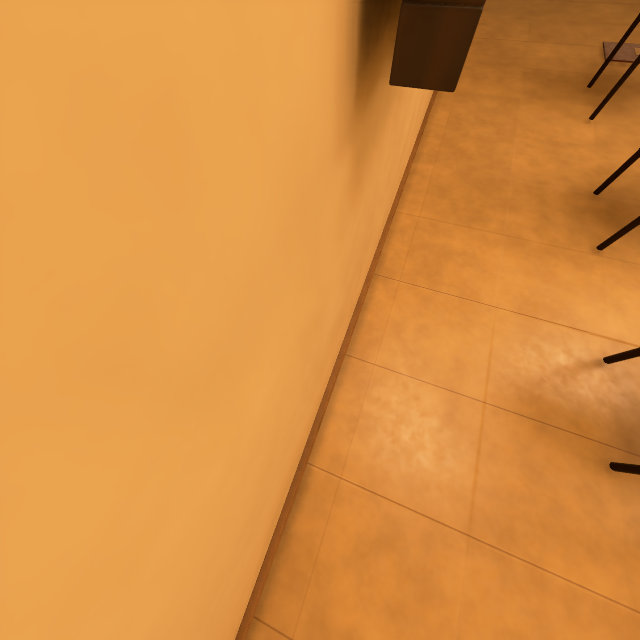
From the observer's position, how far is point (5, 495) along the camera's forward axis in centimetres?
7.6

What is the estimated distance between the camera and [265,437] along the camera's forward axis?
340 millimetres

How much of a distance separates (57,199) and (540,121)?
2.601 meters

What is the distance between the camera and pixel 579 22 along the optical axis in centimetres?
221.4

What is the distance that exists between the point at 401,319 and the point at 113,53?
117.7 cm

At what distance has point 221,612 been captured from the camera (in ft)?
1.363

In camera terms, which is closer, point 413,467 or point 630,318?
point 413,467

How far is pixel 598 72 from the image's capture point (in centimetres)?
170.3

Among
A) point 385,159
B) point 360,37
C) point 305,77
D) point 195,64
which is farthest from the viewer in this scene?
point 385,159

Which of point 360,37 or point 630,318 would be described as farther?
point 630,318

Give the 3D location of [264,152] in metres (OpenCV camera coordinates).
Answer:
(-0.032, -0.098, 0.146)

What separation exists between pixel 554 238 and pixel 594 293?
0.334m

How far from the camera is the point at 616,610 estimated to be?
738mm

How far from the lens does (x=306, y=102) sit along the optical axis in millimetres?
173

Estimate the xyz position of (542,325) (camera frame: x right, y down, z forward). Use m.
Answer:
(0.986, 0.024, 1.106)

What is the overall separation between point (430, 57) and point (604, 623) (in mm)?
1429

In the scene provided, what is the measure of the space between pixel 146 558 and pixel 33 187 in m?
0.212

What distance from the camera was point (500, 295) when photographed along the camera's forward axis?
1.179m

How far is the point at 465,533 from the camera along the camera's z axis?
83.2 cm

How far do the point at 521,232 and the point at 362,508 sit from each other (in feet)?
4.976

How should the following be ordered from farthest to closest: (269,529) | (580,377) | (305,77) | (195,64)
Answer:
(580,377)
(269,529)
(305,77)
(195,64)

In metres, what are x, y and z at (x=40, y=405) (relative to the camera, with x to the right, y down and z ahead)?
(-0.087, 0.027, 0.078)

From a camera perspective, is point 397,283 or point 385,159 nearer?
point 385,159
